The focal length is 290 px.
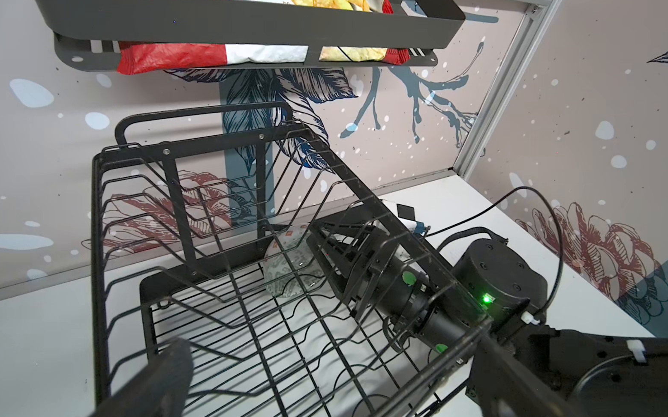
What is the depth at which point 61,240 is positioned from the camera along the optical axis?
0.420m

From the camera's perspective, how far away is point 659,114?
19.59 inches

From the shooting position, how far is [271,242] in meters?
0.438

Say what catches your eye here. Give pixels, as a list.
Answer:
- grey-green patterned bowl (294, 266)

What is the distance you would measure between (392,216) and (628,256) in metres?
0.637

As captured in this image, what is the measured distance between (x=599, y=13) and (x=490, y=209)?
409mm

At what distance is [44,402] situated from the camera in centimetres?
32.4

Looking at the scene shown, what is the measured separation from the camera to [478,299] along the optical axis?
0.795 feet

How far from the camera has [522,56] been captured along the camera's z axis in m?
0.642

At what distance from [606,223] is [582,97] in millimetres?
247

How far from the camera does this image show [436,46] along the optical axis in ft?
1.130

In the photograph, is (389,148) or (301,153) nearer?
(301,153)

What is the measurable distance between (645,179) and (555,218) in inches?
6.84

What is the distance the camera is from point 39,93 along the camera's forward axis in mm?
312

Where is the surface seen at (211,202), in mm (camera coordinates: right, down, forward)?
(-220, -11, 514)

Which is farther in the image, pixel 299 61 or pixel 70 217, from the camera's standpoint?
pixel 70 217

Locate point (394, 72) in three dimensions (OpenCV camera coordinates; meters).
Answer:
(0.117, -0.248, 0.547)

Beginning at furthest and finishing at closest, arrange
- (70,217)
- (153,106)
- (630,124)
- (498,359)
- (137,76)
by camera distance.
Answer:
1. (630,124)
2. (70,217)
3. (153,106)
4. (137,76)
5. (498,359)
